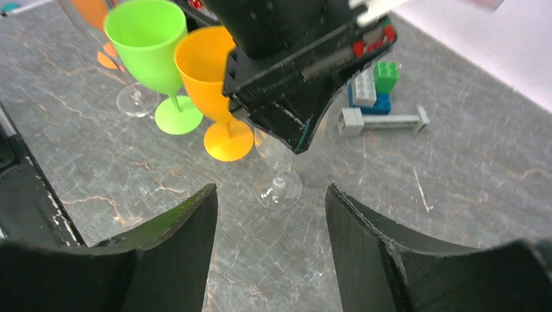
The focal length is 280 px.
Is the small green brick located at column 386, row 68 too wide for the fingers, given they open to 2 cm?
Yes

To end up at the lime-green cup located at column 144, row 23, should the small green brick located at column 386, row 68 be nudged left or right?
Left

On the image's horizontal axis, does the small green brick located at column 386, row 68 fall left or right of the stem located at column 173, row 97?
Right

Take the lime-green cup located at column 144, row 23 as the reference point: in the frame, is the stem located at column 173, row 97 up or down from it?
Down

